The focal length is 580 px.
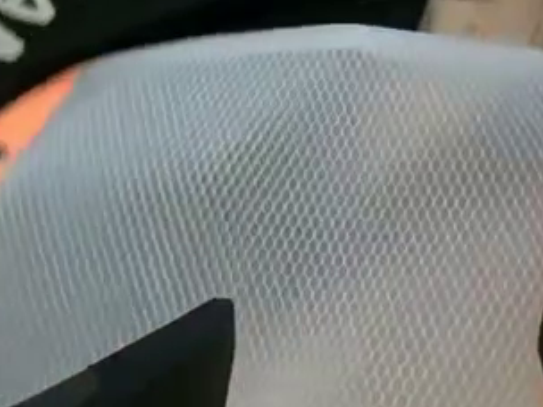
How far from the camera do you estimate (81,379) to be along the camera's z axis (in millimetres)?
76

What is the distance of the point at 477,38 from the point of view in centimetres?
31.2

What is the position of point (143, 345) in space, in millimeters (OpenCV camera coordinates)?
(-19, 21, 87)

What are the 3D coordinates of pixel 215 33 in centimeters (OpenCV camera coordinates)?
(-2.8, -8.8, 31.0)

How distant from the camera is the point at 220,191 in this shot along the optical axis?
194 millimetres

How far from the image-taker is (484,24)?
317 mm

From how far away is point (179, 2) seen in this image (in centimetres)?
30.8

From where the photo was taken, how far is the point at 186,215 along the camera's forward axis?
194mm

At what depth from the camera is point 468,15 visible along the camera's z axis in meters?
0.324

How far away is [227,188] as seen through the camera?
19.3 centimetres

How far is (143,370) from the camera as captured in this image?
3.03 inches
